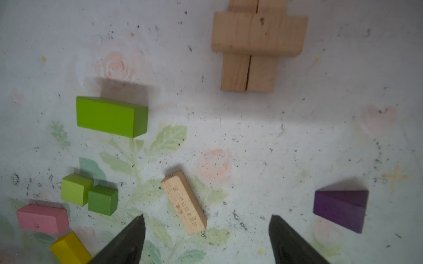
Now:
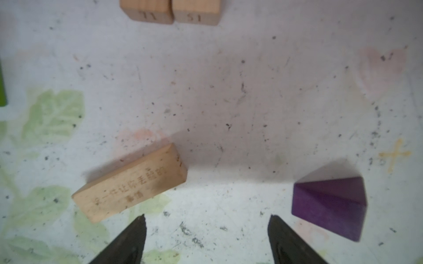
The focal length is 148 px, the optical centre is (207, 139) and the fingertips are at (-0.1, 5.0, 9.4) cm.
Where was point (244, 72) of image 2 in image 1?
[283, 118]
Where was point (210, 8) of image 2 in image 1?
[267, 89]
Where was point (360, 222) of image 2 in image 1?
[361, 219]
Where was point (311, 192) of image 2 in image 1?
[328, 198]
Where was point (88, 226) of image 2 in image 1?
[174, 206]
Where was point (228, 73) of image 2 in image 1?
[273, 118]
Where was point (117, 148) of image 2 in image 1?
[200, 159]
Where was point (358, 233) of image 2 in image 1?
[360, 227]
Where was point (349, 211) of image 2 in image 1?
[354, 212]
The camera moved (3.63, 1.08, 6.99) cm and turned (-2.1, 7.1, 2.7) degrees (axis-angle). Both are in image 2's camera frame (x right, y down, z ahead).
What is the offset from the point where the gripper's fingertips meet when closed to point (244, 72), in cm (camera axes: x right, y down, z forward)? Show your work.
Match in image 1: (283, 118)
Lens distortion: small
Corrected for the turn = (283, 118) rotated by (2.1, -7.1, -2.7) degrees = (260, 111)
Disparity in y = 111 - 72 = 39 px
Pixels from centre = 111 - 139 = -28 px
Depth = (focal length · move down - pixels from centre · move ahead) / disparity = (148 · 1.08 - (-28) · 6.99) / 39 = (159.84 - (-195.72)) / 39 = 355.56 / 39 = 9.1 cm
Right of the camera ≈ 2.3 cm
Down from the camera ≈ -3.9 cm
From the fingertips = (right, down, depth) - fingertips = (2.3, -3.9, 9.1) - (-0.1, 5.0, 9.4) = (2.4, -8.9, -0.3) cm
Is that point where the fingertips would close? no
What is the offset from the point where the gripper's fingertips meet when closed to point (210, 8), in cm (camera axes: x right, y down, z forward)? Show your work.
Match in image 1: (267, 89)
Lens distortion: small
Corrected for the turn = (267, 89) rotated by (2.1, -7.1, -2.7) degrees = (245, 83)
Disparity in y = 83 - 8 = 75 px
Pixels from centre = 83 - 139 = -56 px
Depth = (focal length · move down - pixels from centre · move ahead) / disparity = (148 · 1.08 - (-56) · 6.99) / 75 = (159.84 - (-391.44)) / 75 = 551.28 / 75 = 7.4 cm
Right of the camera ≈ 0.1 cm
Down from the camera ≈ -6.1 cm
From the fingertips = (right, down, depth) - fingertips = (0.1, -6.1, 7.4) - (-0.1, 5.0, 9.4) = (0.2, -11.1, -2.0) cm
Is that point where the fingertips would close? no
